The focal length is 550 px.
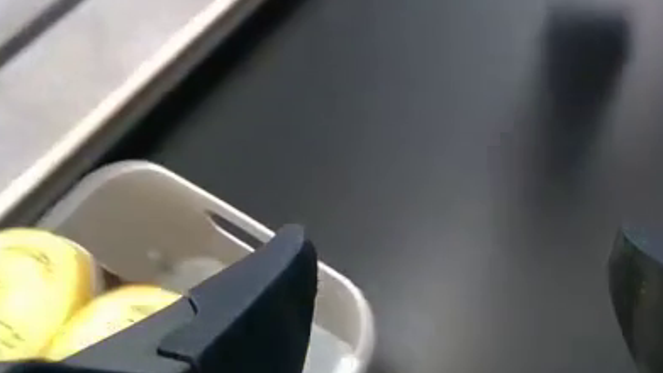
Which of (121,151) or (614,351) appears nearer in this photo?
(614,351)

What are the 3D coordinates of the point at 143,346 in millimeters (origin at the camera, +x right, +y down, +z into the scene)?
(-21, 18, 66)

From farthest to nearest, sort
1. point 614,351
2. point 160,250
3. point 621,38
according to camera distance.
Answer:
1. point 621,38
2. point 160,250
3. point 614,351

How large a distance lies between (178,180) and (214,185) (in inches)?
4.19

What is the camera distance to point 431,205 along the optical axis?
1.016 ft

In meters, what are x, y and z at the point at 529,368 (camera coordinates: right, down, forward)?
(0.095, 0.087, 0.256)

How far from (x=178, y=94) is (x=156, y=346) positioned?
327 millimetres

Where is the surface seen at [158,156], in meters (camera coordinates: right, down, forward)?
(-0.106, -0.019, 0.361)

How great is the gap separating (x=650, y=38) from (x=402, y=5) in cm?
17.6

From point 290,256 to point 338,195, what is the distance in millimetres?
233

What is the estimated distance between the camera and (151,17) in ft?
5.203

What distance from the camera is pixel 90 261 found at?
0.197 m

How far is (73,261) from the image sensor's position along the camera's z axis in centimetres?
19.4

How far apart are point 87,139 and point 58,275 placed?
0.578ft

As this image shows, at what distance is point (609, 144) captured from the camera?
30.9 centimetres

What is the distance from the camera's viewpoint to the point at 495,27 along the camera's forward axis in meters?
0.371

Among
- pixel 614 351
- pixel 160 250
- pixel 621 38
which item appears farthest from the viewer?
pixel 621 38

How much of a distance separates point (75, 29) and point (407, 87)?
150.2 centimetres

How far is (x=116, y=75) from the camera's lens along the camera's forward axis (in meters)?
1.487

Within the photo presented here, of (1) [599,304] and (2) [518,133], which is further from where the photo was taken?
(2) [518,133]

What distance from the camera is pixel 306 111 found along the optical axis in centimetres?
36.0

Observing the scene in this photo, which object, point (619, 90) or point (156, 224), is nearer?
point (156, 224)

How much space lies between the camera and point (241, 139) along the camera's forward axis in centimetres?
35.7
